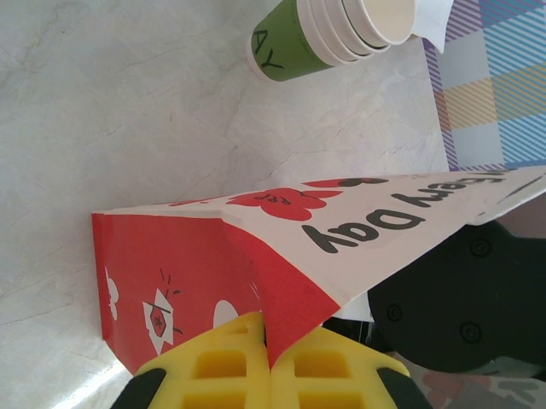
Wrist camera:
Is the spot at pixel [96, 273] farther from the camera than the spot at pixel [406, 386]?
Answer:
yep
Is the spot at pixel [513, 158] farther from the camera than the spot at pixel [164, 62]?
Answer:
yep
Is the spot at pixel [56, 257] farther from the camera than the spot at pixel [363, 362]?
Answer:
yep
